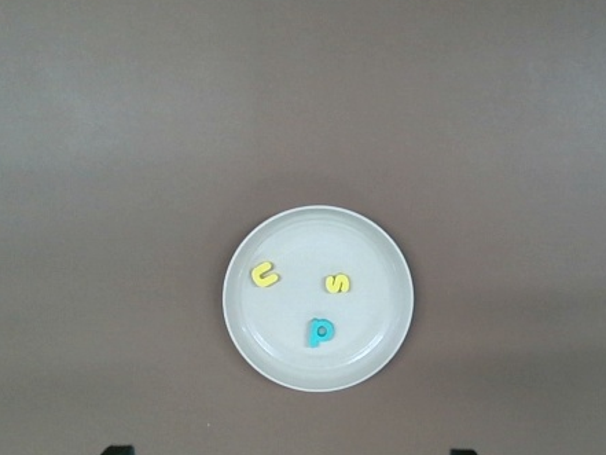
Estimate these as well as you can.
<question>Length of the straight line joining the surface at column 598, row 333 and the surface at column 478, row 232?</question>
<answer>6.9 inches.</answer>
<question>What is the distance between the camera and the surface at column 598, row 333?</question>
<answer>22.0 inches.</answer>
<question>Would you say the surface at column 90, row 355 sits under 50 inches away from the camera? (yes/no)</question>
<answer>Yes.</answer>
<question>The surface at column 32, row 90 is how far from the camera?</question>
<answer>22.3 inches.</answer>
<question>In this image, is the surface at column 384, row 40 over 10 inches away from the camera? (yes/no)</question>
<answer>Yes.</answer>
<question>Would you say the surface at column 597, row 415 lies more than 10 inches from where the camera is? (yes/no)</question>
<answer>Yes.</answer>
